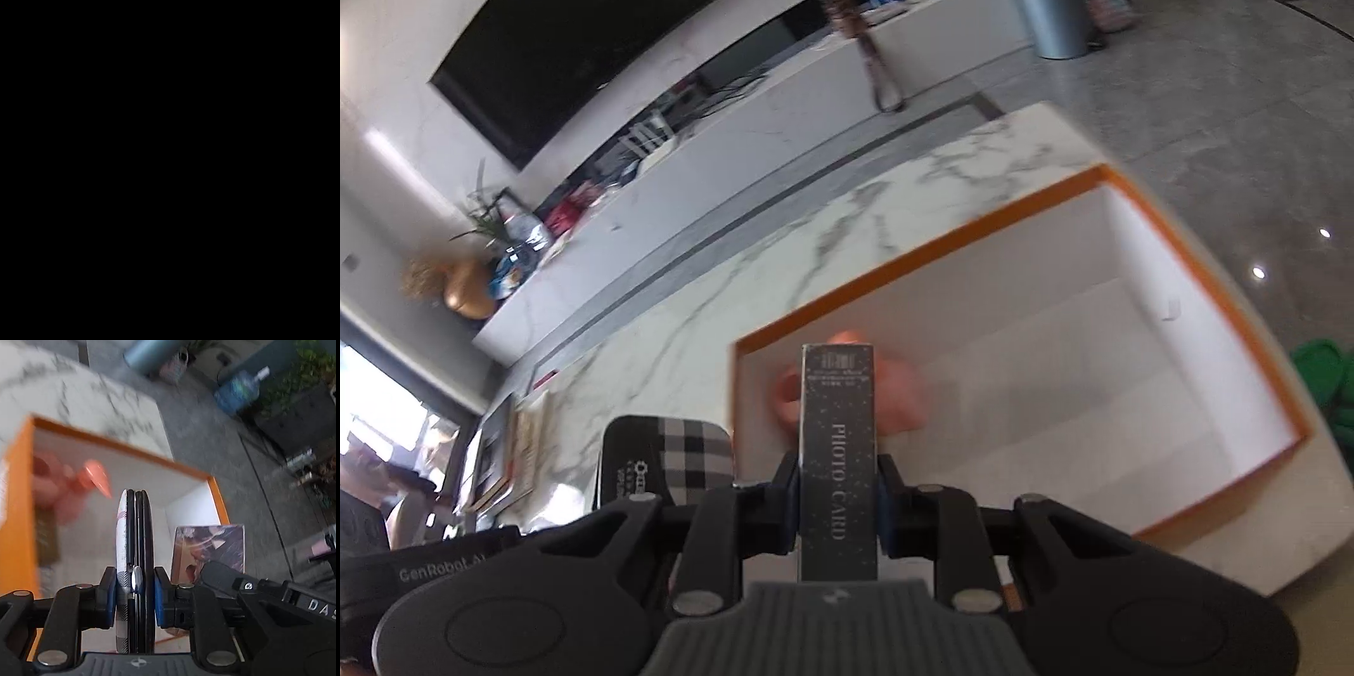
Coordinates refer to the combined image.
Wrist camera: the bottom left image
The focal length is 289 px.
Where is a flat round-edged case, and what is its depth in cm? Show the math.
Location: (134, 556)
Opposite edges: (115, 571), (154, 571)
Apparent size = 154 − 115 = 39 px
Real size ≈ 1.8 cm
Distance = focal length × real size / apparent size = 289 × 1.8 / 39 = 13.3 cm
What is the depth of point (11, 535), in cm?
20.8
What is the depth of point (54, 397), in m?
0.431
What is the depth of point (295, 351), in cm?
207.8
